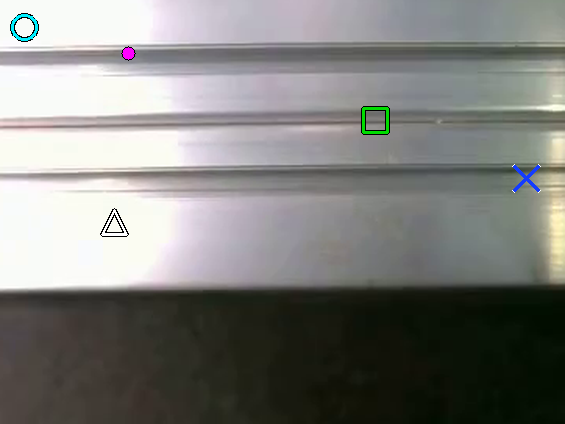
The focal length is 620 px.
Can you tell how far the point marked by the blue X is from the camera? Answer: Around 19.9 centimetres.
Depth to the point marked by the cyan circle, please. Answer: I'd say 21.6 centimetres.
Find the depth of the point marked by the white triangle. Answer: The point marked by the white triangle sits about 20.8 centimetres away.
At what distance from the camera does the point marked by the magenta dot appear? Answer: Maybe 21.3 centimetres.
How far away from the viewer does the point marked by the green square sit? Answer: Estimated at 20.7 centimetres.
